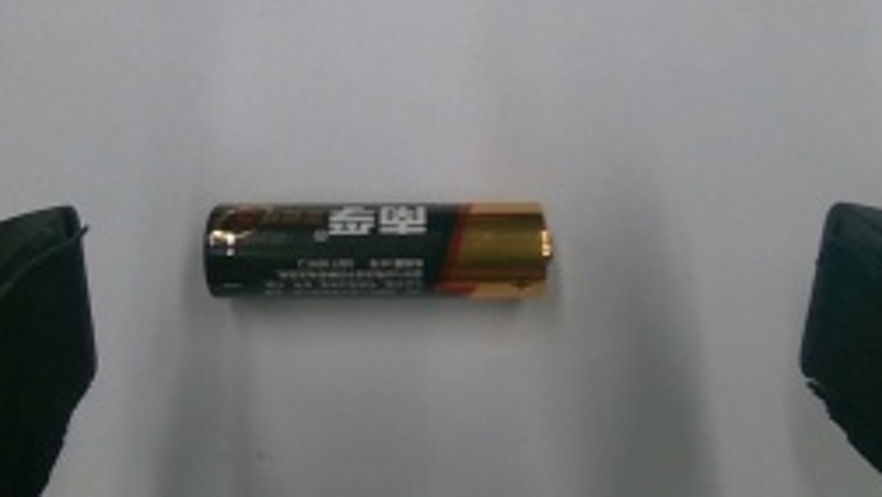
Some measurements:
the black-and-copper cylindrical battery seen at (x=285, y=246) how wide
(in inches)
0.5 inches

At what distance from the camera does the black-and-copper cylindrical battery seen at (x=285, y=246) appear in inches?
4.2 inches

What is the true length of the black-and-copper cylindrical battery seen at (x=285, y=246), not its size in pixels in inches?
1.9 inches

